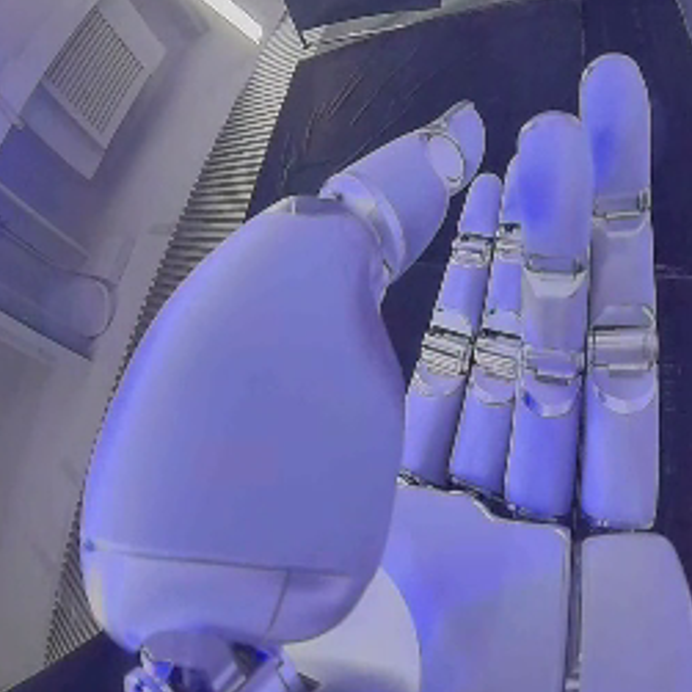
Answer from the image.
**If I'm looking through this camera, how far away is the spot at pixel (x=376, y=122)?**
102 cm

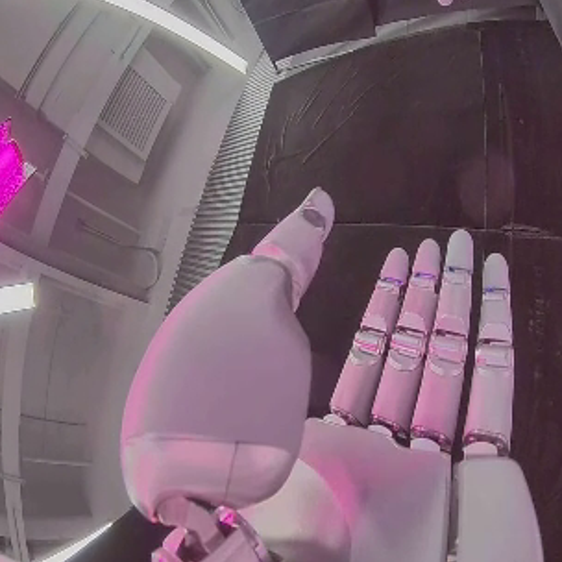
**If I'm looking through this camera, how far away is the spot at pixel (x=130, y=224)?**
167 cm

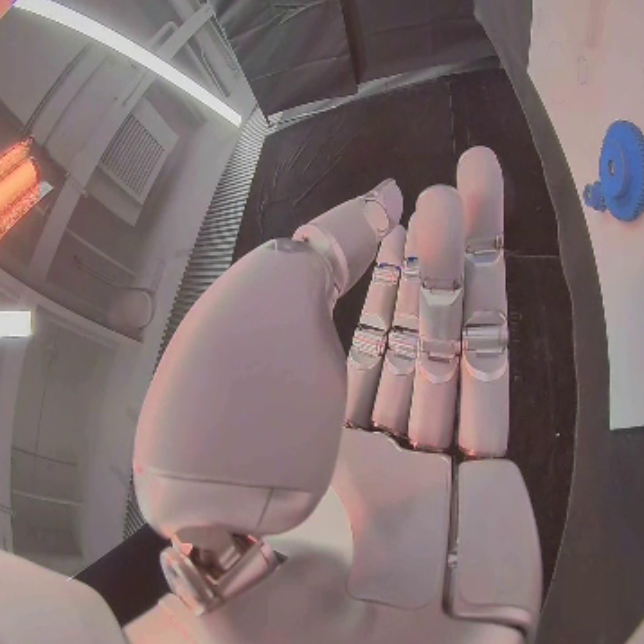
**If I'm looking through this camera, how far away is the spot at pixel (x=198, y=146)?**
173 cm

